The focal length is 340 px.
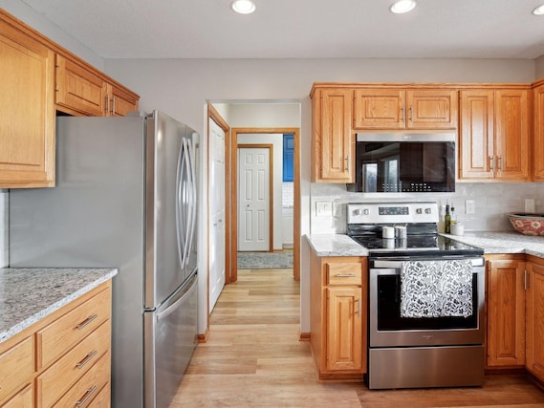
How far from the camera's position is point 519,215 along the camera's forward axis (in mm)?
2805

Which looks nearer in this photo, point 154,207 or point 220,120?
point 154,207

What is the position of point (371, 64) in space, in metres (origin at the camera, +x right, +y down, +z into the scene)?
(0.85, -1.20, 2.87)

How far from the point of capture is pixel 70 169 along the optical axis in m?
1.83

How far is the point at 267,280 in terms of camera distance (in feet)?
15.5

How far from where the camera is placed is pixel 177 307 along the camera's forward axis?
7.07ft

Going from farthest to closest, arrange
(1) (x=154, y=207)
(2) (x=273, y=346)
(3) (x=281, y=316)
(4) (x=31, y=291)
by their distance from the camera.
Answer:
(3) (x=281, y=316)
(2) (x=273, y=346)
(1) (x=154, y=207)
(4) (x=31, y=291)

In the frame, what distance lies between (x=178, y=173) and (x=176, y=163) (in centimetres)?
6

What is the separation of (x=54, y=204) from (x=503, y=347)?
2.91 meters

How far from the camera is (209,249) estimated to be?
130 inches

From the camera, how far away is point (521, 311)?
2209 millimetres

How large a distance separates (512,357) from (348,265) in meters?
1.30

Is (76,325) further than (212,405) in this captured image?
No

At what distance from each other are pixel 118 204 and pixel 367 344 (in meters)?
1.76

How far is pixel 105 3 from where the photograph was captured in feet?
6.75

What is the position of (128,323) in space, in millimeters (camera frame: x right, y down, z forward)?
(-774, 645, 1843)

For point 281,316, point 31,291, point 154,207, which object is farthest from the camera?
point 281,316

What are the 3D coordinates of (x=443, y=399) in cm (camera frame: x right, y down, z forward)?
(108, 123, 209)

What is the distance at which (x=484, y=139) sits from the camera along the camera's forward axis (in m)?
2.58

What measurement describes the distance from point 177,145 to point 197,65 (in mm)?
1142

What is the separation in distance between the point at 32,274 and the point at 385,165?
7.58 feet

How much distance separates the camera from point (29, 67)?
1597 mm
